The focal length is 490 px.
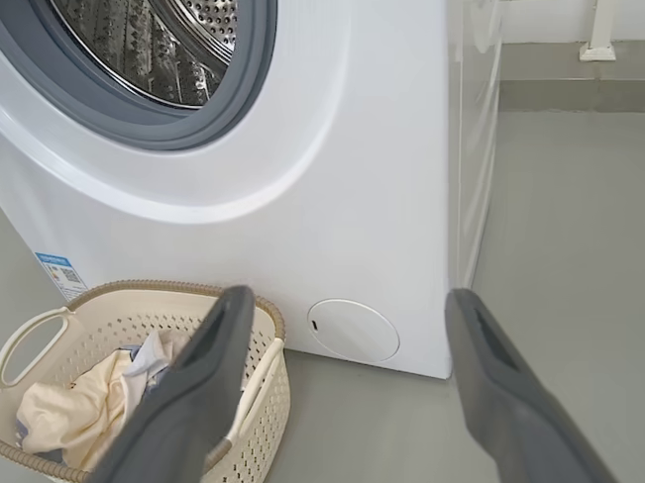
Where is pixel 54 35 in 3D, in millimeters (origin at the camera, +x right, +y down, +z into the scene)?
(-268, -207, 489)

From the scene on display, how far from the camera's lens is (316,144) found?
394 mm

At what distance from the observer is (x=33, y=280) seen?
0.832 m

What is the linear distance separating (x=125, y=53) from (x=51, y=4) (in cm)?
8.0

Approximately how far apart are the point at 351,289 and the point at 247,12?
26.5cm

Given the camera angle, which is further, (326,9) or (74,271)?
(74,271)

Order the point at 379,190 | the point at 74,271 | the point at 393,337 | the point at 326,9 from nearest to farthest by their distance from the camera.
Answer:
the point at 326,9 < the point at 379,190 < the point at 393,337 < the point at 74,271

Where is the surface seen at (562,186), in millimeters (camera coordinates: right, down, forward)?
(387, -89, 792)

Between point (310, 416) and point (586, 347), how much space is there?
313mm

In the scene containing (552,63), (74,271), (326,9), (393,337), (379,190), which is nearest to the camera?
(326,9)

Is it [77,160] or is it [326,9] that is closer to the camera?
[326,9]

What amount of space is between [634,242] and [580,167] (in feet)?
0.676

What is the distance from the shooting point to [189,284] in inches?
22.14

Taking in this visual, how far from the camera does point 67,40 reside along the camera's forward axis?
495 mm

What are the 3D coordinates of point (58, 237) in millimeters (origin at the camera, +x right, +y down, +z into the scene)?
(-332, -6, 628)

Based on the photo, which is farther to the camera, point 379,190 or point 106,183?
point 106,183

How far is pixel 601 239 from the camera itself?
0.682 m

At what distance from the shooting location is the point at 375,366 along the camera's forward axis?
22.78 inches

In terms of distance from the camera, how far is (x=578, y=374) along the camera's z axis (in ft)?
1.729

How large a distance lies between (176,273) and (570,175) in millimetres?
642

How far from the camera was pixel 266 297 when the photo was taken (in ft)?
1.787

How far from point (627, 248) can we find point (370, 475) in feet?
1.512

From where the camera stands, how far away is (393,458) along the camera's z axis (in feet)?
1.611
